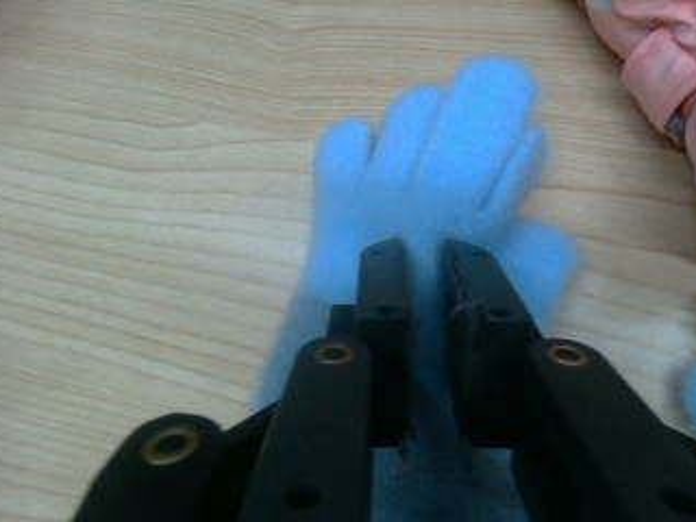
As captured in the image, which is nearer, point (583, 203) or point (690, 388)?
point (690, 388)

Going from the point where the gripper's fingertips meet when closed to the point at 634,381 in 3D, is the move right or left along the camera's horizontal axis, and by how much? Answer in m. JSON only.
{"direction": "right", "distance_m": 0.047}

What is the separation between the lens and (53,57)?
0.192 metres

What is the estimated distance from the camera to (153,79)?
17.5 cm

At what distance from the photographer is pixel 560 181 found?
124 mm

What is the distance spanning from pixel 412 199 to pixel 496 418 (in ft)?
0.162

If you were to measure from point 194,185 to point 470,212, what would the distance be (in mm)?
89

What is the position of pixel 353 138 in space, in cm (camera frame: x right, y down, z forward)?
(0.2, -3.1, 11.9)

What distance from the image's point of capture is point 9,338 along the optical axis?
13.5 centimetres

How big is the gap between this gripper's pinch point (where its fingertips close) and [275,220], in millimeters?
47

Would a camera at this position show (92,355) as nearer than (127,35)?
Yes

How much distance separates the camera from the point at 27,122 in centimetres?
17.6

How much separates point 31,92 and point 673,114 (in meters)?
0.213

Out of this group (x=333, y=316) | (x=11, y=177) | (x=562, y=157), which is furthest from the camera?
(x=11, y=177)

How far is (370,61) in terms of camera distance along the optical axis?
158 mm

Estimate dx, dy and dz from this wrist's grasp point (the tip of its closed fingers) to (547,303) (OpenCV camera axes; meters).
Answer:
(0.026, 0.003, -0.015)

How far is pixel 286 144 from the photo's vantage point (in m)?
0.149

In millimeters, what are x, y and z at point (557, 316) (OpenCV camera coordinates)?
(47, 12, 102)

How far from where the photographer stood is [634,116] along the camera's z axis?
128 mm

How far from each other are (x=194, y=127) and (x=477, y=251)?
4.34 inches

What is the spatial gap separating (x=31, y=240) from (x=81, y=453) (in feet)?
0.233

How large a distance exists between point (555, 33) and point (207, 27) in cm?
12.7

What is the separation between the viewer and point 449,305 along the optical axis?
8.7 centimetres

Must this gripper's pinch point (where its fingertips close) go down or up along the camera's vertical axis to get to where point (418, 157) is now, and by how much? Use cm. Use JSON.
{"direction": "up", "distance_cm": 3.0}

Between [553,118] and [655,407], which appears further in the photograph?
[553,118]

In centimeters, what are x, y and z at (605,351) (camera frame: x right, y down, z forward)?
(5.8, 2.0, 10.2)

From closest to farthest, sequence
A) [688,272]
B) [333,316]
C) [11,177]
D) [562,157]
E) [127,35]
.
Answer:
1. [333,316]
2. [688,272]
3. [562,157]
4. [11,177]
5. [127,35]
